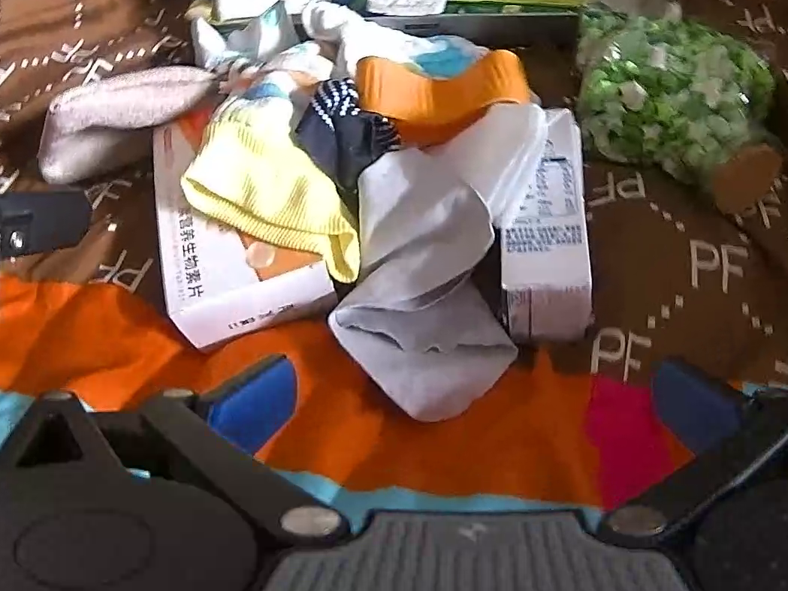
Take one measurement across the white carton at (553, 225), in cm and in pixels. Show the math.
True size: about 3.9 cm
Edges: (501, 229), (586, 223)
Size in pixels = sqrt((586 - 501)^2 + (229 - 223)^2) = 85 px
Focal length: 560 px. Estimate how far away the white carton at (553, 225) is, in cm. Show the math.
Distance = focal length * true size / size in pixels = 560 * 3.9 / 85 = 25.7 cm
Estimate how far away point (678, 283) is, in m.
0.269
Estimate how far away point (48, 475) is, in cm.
5.3
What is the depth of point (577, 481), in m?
0.193
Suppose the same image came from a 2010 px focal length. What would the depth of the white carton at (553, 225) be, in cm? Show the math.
Distance = focal length * true size / size in pixels = 2010 * 3.9 / 85 = 92.2 cm
